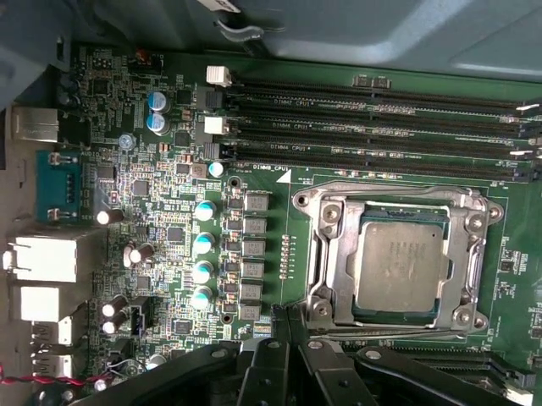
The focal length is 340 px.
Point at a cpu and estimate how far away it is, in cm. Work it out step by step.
Location: (398, 266)
Endpoints: (399, 222), (399, 311)
Apparent size = 311 - 222 = 89 px
Actual size: about 4.4 cm
Depth = focal length * actual size / apparent size = 340 * 4.4 / 89 = 16.8 cm
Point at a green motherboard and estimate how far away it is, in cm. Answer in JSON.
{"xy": [169, 246], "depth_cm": 16.3}
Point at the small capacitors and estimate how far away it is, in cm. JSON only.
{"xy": [202, 249], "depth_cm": 15.6}
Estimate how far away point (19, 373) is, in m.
0.14
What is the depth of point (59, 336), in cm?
15.0
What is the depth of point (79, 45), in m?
0.15
